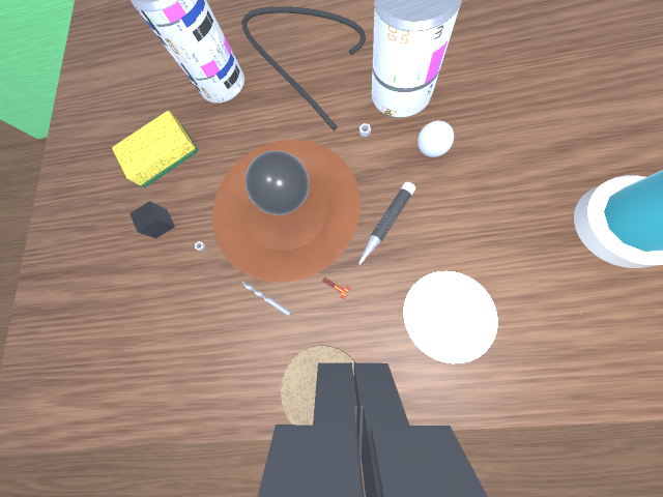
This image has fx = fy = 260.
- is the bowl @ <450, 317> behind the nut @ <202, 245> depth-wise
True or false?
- false
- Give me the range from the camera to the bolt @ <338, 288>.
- Close to 0.271 m.
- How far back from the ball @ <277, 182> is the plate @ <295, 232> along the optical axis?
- Roughly 0.053 m.
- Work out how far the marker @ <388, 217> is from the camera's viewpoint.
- 0.277 m from the camera.
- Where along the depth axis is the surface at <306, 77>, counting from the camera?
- 0.352 m, roughly.
